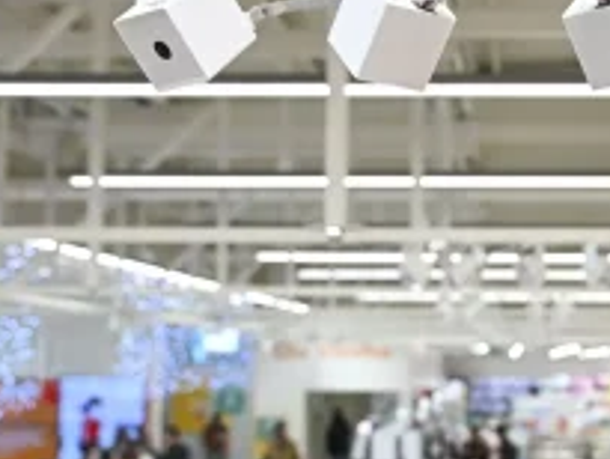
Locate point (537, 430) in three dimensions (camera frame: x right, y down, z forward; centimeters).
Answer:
(487, 422, 3211)

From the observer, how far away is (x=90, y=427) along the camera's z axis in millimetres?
22048

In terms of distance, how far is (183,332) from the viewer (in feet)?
85.5

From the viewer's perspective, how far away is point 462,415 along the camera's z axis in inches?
1283

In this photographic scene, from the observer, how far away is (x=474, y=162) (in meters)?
14.3

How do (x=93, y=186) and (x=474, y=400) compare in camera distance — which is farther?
(x=474, y=400)

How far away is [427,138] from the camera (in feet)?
42.2

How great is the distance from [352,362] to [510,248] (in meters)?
9.72

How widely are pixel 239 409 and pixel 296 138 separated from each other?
1437 centimetres

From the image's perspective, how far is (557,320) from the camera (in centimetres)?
2227

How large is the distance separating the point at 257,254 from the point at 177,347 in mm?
8099

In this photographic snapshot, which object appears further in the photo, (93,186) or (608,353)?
(608,353)

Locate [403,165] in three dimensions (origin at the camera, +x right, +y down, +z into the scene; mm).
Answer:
(894, -577, 14051)

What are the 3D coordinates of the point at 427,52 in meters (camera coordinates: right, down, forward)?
(0.20, -0.29, 2.56)

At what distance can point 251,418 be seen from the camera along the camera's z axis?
1053 inches

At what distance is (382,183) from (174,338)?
58.5 ft

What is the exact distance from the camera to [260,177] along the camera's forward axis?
7888mm

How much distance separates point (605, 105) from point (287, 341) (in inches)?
421

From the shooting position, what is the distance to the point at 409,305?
993 inches

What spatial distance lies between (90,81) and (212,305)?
13.1m
